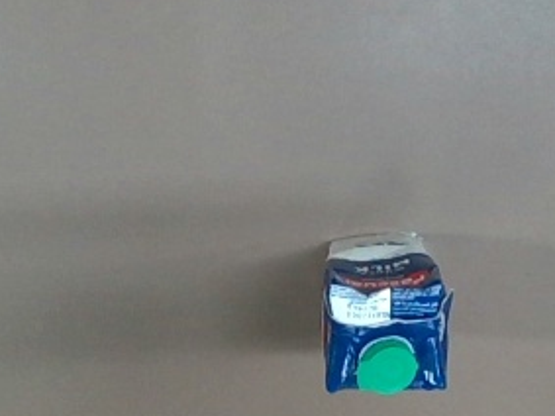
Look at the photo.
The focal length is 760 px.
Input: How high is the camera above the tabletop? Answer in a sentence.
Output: It's 61.2 centimeters up.
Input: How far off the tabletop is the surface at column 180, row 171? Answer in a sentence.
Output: Its height is 0.0 centimeters.
